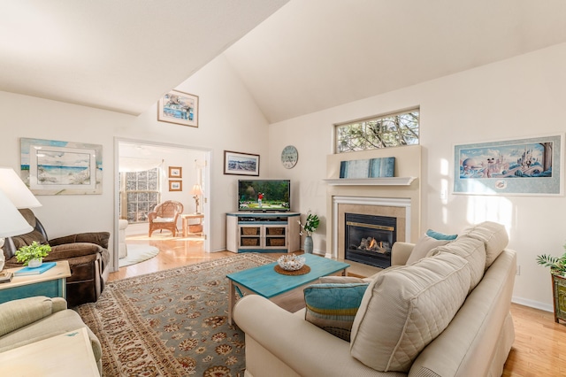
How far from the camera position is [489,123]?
2.99m

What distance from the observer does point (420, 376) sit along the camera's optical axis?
28.6 inches

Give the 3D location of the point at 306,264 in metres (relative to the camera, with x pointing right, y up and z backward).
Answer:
(0.24, -0.78, -2.67)

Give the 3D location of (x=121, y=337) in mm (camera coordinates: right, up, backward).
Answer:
(-1308, -1207, -2111)

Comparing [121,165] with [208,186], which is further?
[121,165]

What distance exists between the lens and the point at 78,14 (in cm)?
166

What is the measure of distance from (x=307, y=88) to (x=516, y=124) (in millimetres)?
2920

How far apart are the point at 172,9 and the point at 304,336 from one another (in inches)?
76.7

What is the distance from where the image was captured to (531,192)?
107 inches

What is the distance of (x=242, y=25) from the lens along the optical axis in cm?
179

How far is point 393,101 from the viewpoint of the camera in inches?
151

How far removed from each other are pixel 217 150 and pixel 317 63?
2352 millimetres

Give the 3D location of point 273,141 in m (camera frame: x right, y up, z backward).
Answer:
(-0.20, 1.04, -5.75)

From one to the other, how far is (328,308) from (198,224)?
6145 millimetres

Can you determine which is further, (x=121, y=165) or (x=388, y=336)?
(x=121, y=165)

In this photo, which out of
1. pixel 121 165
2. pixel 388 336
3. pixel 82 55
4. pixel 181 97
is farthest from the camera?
pixel 121 165

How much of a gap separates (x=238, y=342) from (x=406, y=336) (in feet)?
5.42

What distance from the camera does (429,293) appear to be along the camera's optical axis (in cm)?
84

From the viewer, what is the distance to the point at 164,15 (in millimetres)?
1670

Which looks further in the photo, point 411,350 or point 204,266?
point 204,266

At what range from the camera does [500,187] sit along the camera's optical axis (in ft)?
9.55

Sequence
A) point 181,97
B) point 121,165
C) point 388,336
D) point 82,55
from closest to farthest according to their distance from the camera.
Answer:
1. point 388,336
2. point 82,55
3. point 181,97
4. point 121,165

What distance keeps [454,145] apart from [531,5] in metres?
1.44
